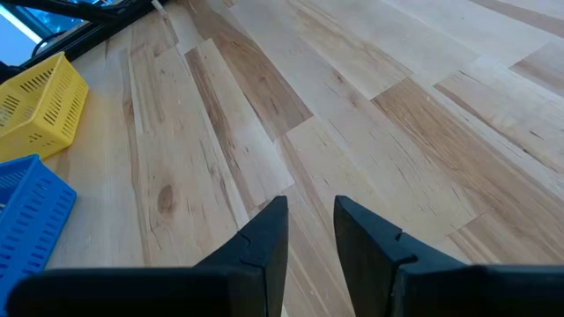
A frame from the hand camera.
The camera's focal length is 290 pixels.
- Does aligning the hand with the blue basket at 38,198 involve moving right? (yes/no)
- No
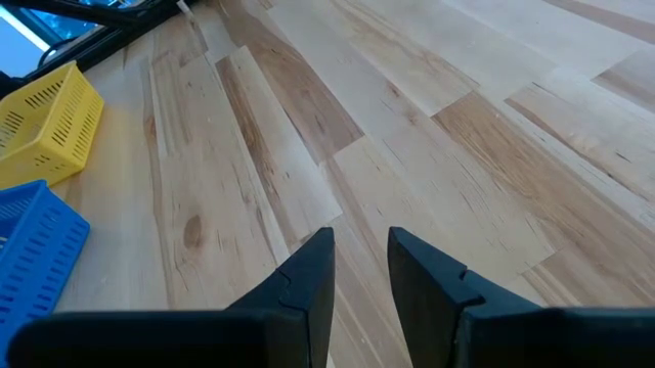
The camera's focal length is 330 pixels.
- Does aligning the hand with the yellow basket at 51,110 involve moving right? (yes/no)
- No
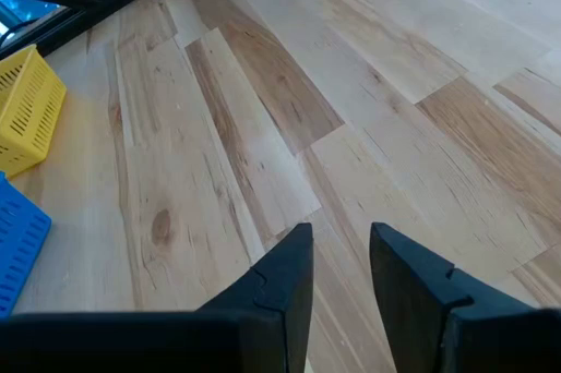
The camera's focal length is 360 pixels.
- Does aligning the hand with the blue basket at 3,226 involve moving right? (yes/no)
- No
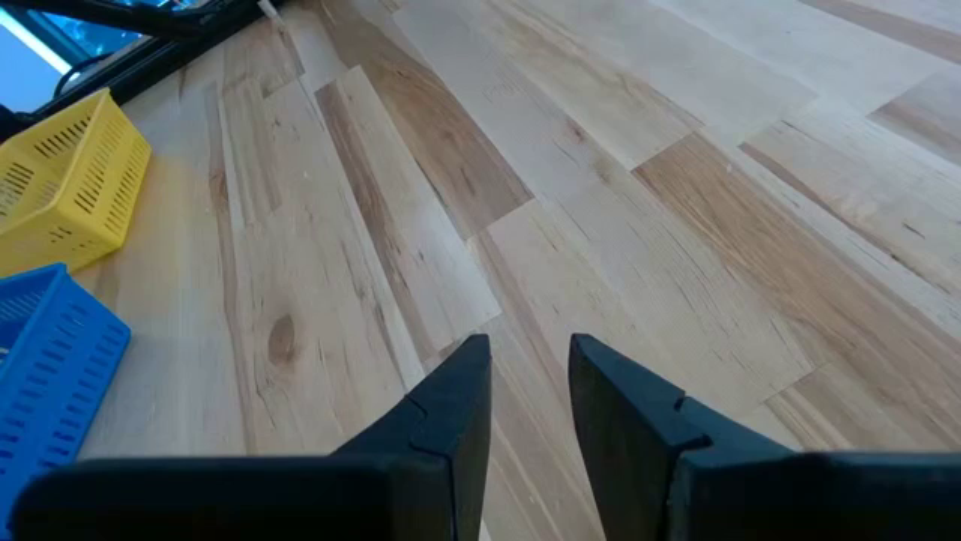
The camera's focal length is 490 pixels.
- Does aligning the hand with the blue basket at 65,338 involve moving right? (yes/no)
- No
